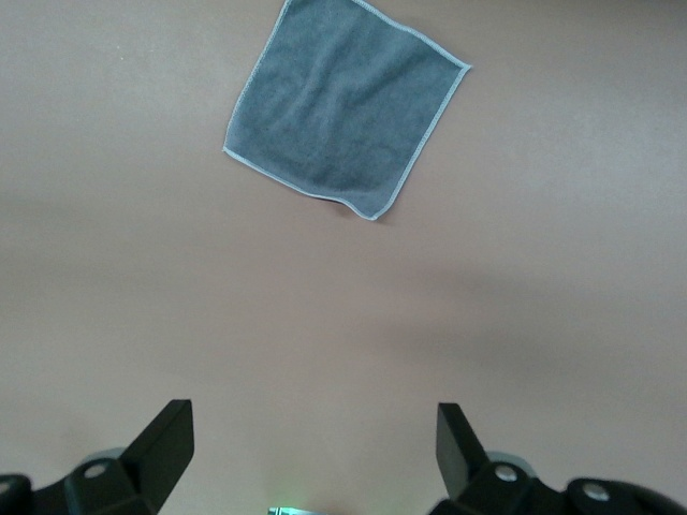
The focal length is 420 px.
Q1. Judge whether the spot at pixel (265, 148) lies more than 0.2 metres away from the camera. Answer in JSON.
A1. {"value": true}

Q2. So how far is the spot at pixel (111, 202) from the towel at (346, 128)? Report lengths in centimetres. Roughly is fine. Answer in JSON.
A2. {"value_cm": 32}

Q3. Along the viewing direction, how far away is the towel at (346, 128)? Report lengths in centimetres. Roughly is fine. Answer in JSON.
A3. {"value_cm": 52}

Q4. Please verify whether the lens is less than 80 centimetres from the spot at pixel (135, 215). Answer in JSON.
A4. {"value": true}

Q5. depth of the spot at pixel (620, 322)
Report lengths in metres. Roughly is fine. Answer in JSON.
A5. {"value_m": 0.58}

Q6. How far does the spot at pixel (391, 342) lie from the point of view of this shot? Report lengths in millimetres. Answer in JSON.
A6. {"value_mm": 589}

